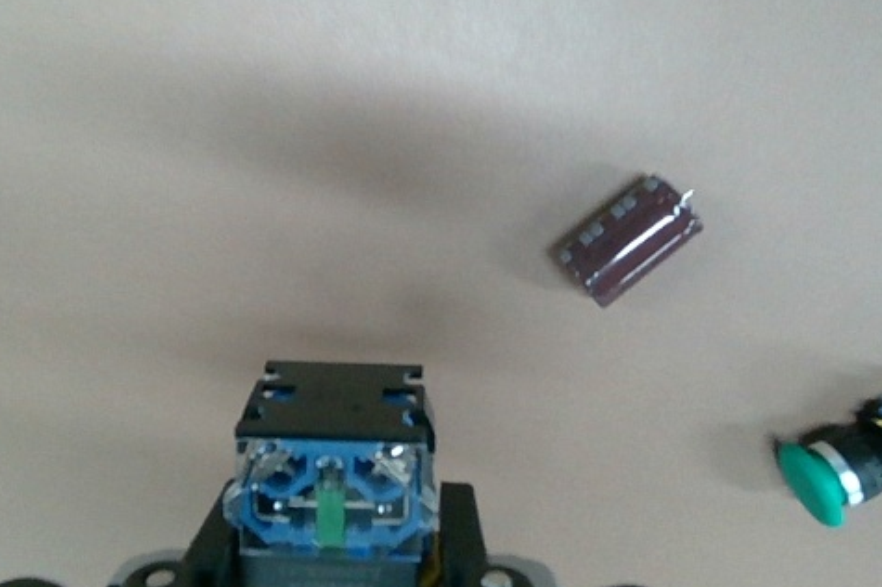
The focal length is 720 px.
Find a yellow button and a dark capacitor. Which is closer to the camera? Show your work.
Yellow button: pixel (335, 509), depth ~ 13.2 cm
Dark capacitor: pixel (628, 240), depth ~ 28.1 cm
Compare the depths: 13.2 < 28.1
Closer: yellow button
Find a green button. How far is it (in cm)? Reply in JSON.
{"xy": [879, 454], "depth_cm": 30.5}
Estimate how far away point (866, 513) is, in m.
0.337
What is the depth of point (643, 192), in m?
0.282
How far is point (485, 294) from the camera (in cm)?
31.2
